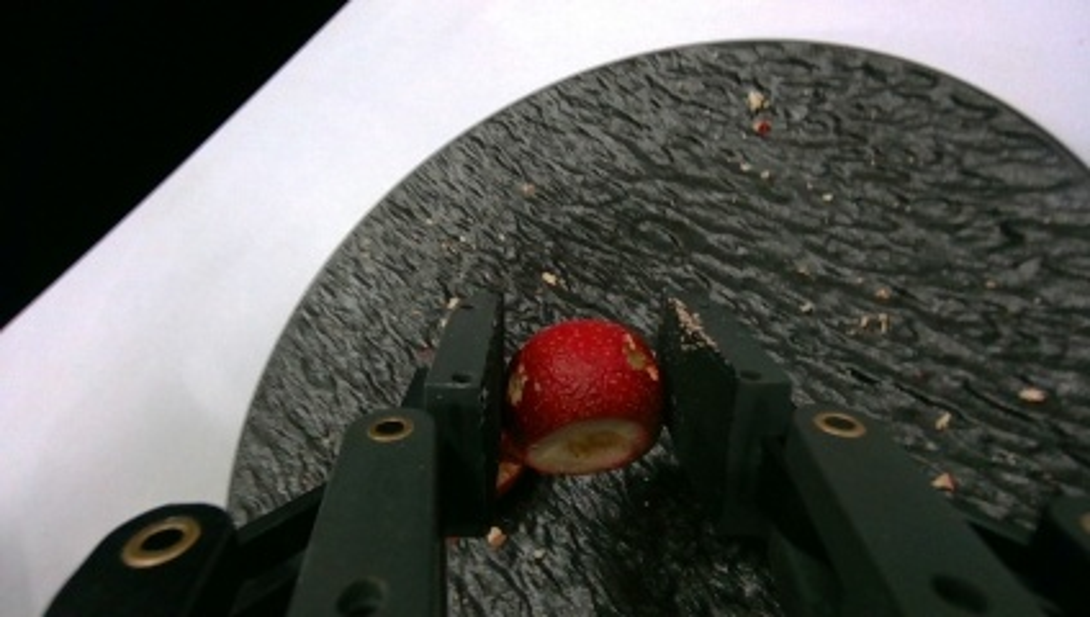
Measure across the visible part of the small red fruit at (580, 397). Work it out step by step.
Physical size ~ 2.5 cm
Opposite edges: (507, 397), (661, 397)
Size in the image = 661 - 507 = 154 px
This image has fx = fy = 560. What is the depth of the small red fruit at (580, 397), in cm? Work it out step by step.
Distance from the camera = focal length * physical size / size in the image = 560 * 2.5 / 154 = 9.1 cm
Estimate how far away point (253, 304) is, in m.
0.256
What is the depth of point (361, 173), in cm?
27.9
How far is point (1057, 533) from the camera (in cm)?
5.4
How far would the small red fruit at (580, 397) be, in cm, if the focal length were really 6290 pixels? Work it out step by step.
Distance from the camera = focal length * physical size / size in the image = 6290 * 2.5 / 154 = 102.1 cm
